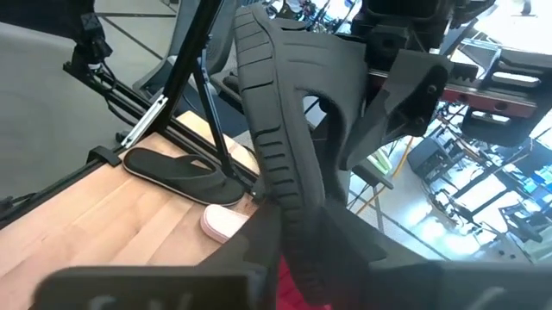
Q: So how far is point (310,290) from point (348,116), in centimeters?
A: 8.2 centimetres
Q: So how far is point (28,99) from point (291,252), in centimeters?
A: 202.2 centimetres
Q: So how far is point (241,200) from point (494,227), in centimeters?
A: 510.8 centimetres
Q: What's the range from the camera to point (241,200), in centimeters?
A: 71.4 centimetres
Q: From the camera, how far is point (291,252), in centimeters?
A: 10.2 centimetres
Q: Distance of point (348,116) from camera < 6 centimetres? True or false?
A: false
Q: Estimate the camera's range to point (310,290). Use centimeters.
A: 10.4 centimetres
